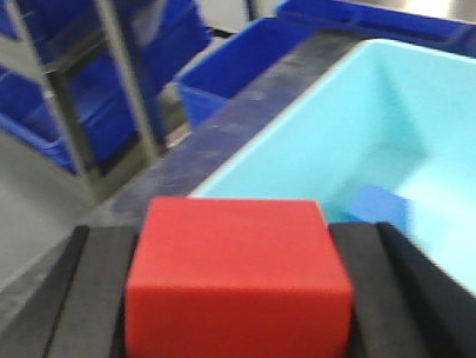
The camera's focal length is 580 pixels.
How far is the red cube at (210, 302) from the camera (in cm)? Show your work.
Actual size ≈ 3.3 cm
Opposite edges: (125, 302), (353, 302)
Size in the image = 353 - 125 = 228 px
Distance from the camera = focal length · actual size / size in the image = 580 · 3.3 / 228 = 8.4 cm
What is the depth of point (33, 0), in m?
1.163
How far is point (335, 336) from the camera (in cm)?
8.7
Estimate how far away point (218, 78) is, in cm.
116.4
